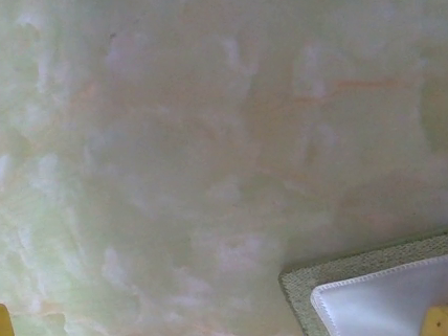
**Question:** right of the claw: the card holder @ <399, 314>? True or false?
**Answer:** True.

